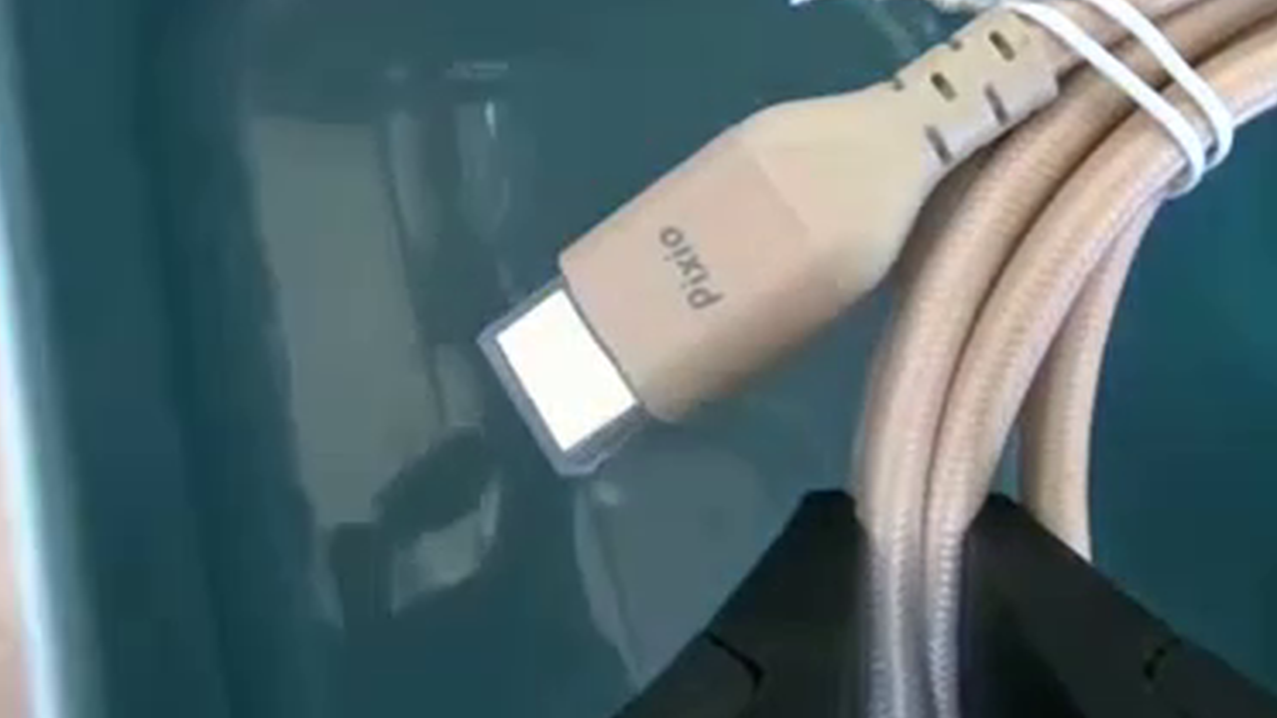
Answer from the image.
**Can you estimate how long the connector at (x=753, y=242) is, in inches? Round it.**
2 in

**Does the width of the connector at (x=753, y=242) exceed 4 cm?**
no

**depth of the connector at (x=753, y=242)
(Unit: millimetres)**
98 mm

